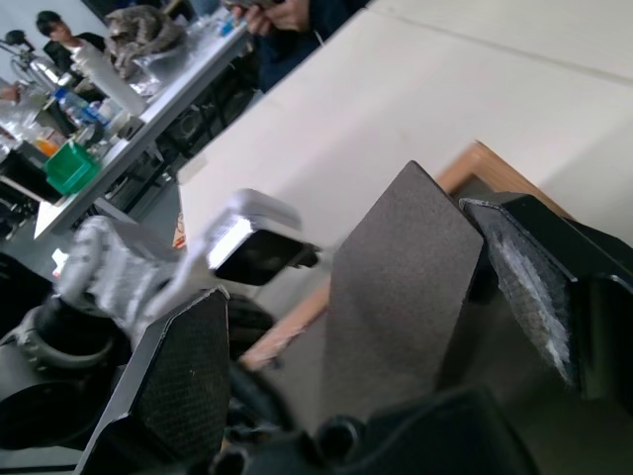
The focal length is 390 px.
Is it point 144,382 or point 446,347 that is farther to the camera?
point 446,347

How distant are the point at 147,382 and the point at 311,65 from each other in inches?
21.66

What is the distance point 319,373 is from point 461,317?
0.201ft

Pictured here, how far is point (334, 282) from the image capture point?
0.447 ft

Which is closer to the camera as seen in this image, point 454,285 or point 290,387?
point 454,285

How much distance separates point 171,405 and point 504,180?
0.12 metres

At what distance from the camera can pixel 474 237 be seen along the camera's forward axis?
0.298ft

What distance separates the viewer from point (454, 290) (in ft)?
0.31

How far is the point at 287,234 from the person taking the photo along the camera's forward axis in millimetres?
199

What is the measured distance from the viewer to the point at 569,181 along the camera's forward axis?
0.765 feet

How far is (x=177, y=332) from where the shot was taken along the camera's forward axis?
81 millimetres

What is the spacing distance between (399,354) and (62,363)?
289mm

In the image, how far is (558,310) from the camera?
2.57 inches

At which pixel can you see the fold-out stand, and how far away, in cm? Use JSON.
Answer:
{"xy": [406, 287], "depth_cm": 10.5}

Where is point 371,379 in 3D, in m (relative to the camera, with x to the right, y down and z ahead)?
(0.018, 0.044, 0.119)

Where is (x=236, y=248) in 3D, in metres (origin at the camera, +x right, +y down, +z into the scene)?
(-0.036, 0.006, 0.187)

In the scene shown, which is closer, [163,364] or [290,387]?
[163,364]

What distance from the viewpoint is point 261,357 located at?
171mm
